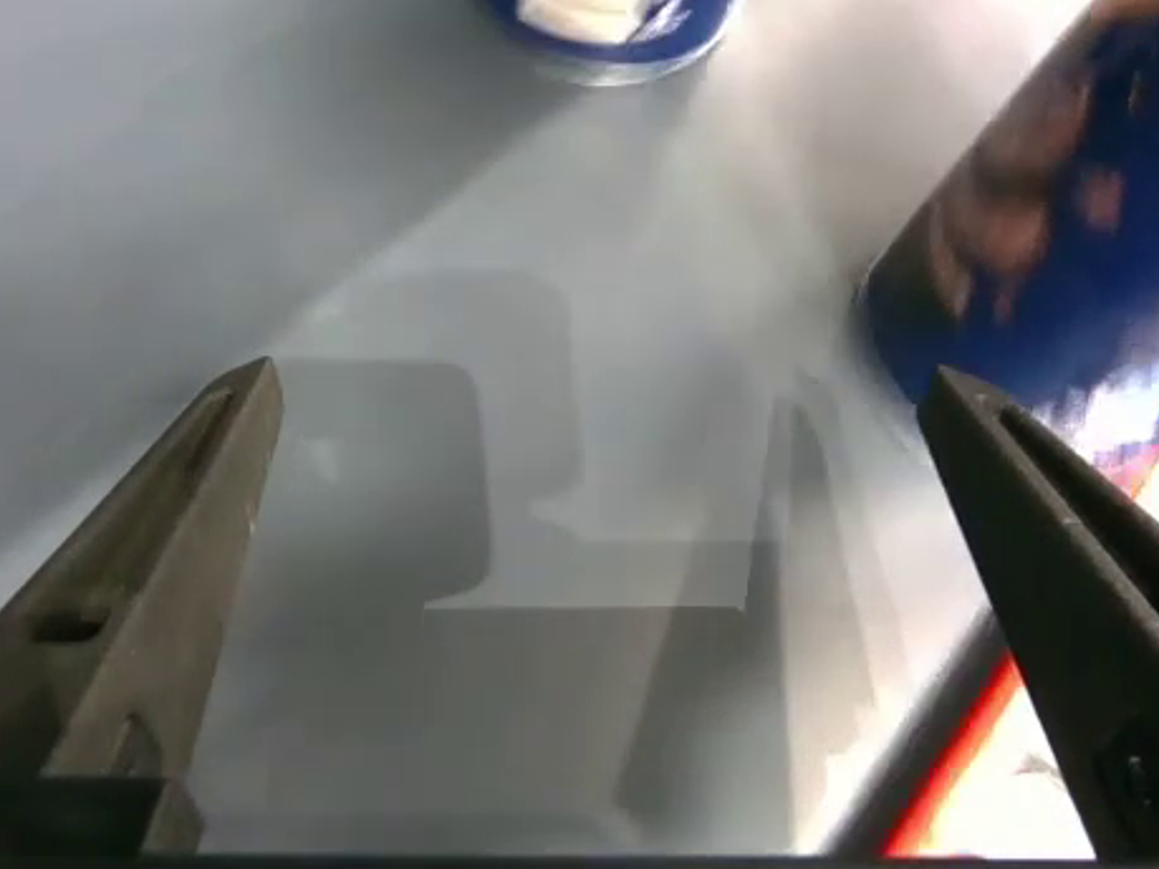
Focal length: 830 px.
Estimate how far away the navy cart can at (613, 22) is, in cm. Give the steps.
Actual span ≈ 5.3 cm
Opposite edges: (503, 22), (725, 22)
Span in pixels = 725 - 503 = 222 px
Depth = focal length * actual span / span in pixels = 830 * 5.3 / 222 = 19.8 cm
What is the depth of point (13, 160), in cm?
18.1
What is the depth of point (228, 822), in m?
0.133
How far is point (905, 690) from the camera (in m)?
0.145
